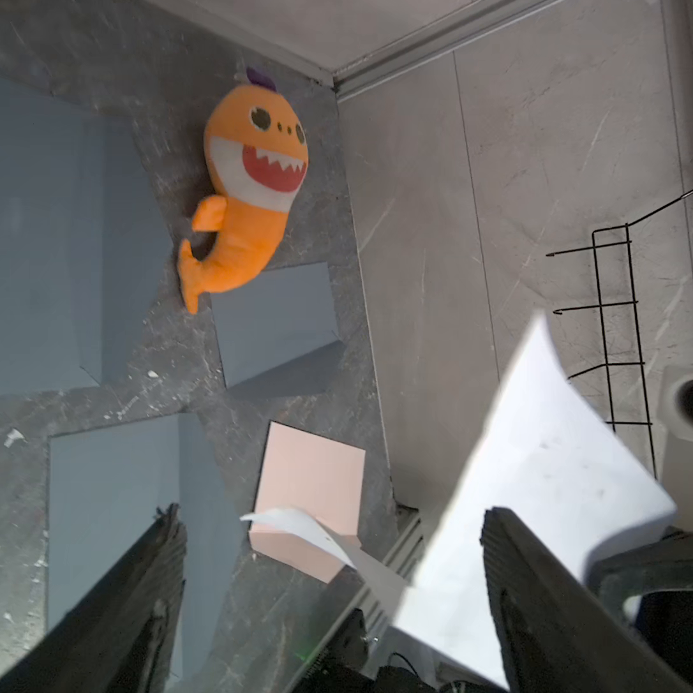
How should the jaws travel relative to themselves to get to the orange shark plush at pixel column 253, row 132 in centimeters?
It needs 7.9 cm left, 3.4 cm up and 38.1 cm forward.
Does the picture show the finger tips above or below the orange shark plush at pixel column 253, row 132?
The finger tips appear below the orange shark plush at pixel column 253, row 132 in the picture.
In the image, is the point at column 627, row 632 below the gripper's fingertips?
Yes.
